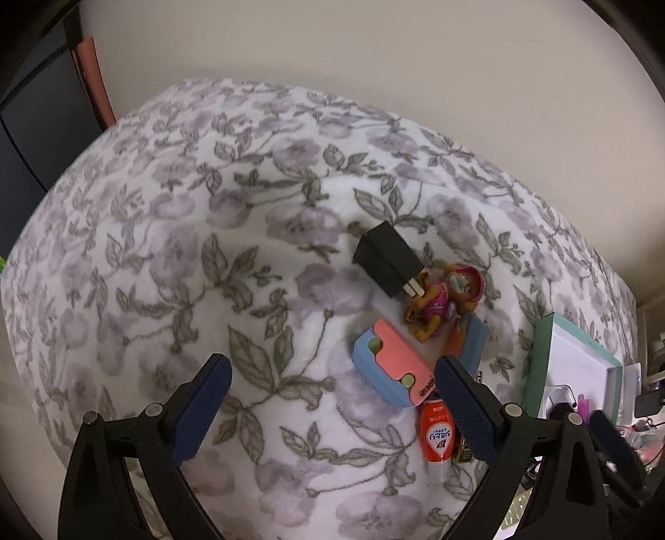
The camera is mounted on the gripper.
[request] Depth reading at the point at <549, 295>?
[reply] 23.4 cm.
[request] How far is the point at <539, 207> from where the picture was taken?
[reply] 29.5 cm.
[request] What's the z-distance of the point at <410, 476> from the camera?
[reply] 15.6 cm.
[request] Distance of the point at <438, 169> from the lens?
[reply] 29.5 cm.
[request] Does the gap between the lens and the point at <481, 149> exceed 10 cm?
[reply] Yes.
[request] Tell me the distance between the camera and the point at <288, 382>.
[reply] 18.3 cm.
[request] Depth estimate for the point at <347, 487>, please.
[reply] 15.2 cm.
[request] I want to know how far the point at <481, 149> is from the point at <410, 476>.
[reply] 45.4 cm.
